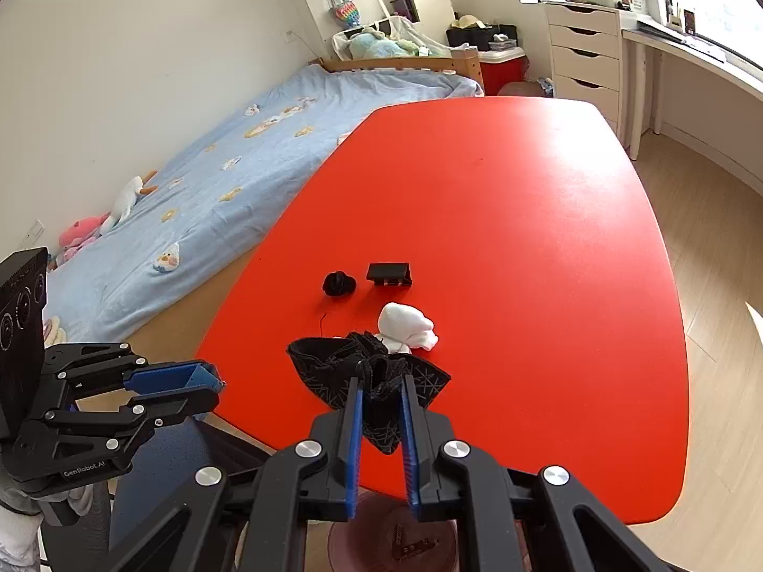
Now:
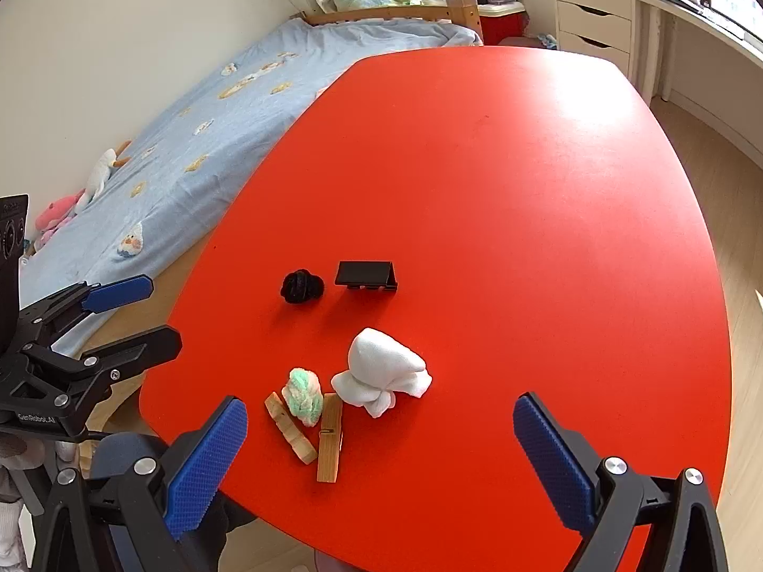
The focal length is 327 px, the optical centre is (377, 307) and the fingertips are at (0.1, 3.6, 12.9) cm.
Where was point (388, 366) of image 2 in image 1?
[408, 322]
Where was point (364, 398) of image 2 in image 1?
[389, 347]
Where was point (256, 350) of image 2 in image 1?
[301, 331]
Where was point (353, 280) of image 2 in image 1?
[379, 276]
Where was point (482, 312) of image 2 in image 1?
[474, 296]
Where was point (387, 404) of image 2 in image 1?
[406, 351]
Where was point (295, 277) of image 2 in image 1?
[334, 275]
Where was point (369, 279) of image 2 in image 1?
[391, 275]
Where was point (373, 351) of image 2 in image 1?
[397, 312]
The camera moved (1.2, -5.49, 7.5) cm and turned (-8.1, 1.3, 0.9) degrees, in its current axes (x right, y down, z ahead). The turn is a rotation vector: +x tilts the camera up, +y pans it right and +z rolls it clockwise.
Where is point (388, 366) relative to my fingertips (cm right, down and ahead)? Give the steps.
Same point in image 1: (408, 322)
Lens distortion: small
Without the rotation = (408, 322) rotated by (8.1, -1.3, -0.9) degrees = (400, 275)
Shift in y = 275 - 366 = -91 px
Pixels from centre = 275 - 307 = -32 px
Depth = (focal length * move down - pixels from centre * move ahead) / shift = (327 * (-5.49) - (-32) * 7.5) / (-91) = (-1795.23 - (-240)) / (-91) = -1555.23 / (-91) = 17.1 cm
Right of the camera = (x - centre x) * depth / focal length = (388 - 377) * 17.1 / 327 = 0.6 cm
Down from the camera = (y - centre y) * depth / focal length = (366 - 307) * 17.1 / 327 = 3.1 cm
Offset = (right, down, depth) - fingertips = (0.6, 3.1, 17.1) - (0.1, 3.6, 12.9) = (0.5, -0.5, 4.2) cm
Between the fingers? no
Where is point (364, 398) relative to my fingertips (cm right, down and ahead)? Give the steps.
Same point in image 1: (389, 347)
Lens distortion: small
Without the rotation = (389, 347) rotated by (8.1, -1.3, -0.9) degrees = (382, 300)
Shift in y = 300 - 398 = -98 px
Pixels from centre = 300 - 307 = -7 px
Depth = (focal length * move down - pixels from centre * move ahead) / shift = (327 * (-5.49) - (-7) * 7.5) / (-98) = (-1795.23 - (-52.5)) / (-98) = -1742.73 / (-98) = 17.8 cm
Right of the camera = (x - centre x) * depth / focal length = (364 - 377) * 17.8 / 327 = -0.7 cm
Down from the camera = (y - centre y) * depth / focal length = (398 - 307) * 17.8 / 327 = 5.0 cm
Offset = (right, down, depth) - fingertips = (-0.7, 5.0, 17.8) - (0.1, 3.6, 12.9) = (-0.8, 1.4, 4.9) cm
Between the fingers? no
